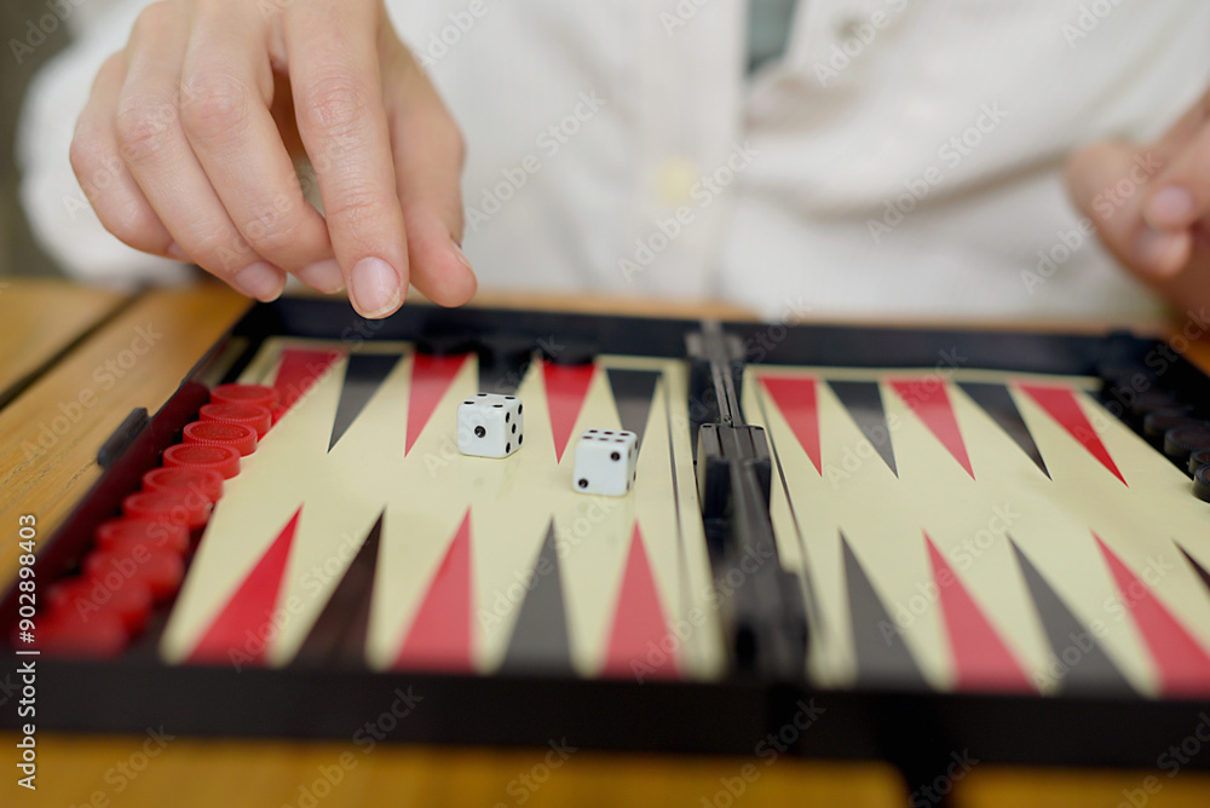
The red checker at x=103, y=600 is how far from the camera? Report lengths in m. Leave out the unit.
0.208
Which is closer to where the photo was taken from, the point at x=699, y=638 or the point at x=507, y=436?
point at x=699, y=638
Please verify whether the lens is less than 0.08 m from the point at x=217, y=680. Yes or no?
no
From the viewpoint of this shot, is the point at x=253, y=16 under 0.4 m away? Yes or no?
yes
What is the direct line distance between the point at x=699, y=638 and the red checker at x=103, y=600? Report lengths in m. Leave out the unit.
0.097
